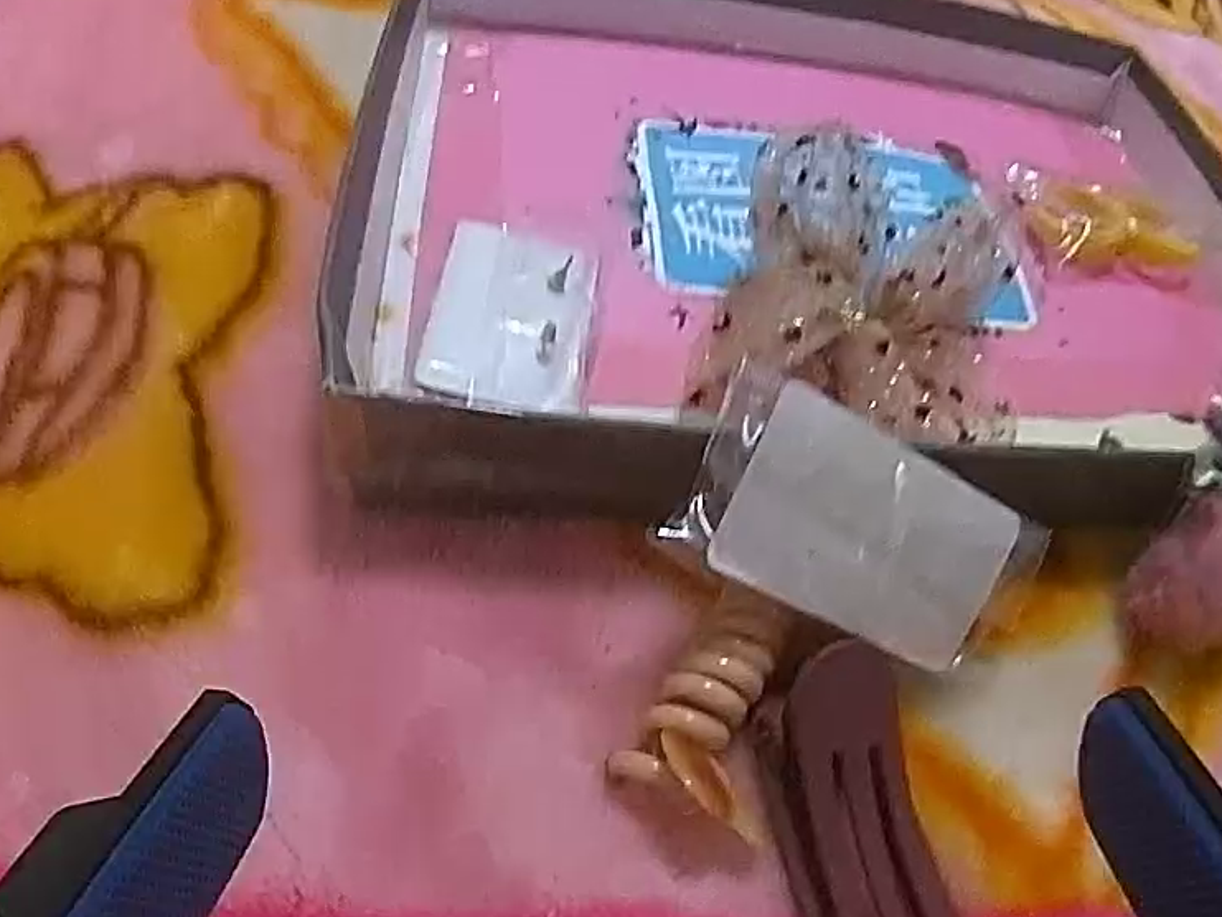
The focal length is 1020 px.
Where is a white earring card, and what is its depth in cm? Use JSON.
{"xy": [510, 327], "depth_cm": 24.9}
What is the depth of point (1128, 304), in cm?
32.8
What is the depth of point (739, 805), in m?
0.193
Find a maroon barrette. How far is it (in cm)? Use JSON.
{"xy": [893, 914], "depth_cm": 18.6}
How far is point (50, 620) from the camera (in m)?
0.188
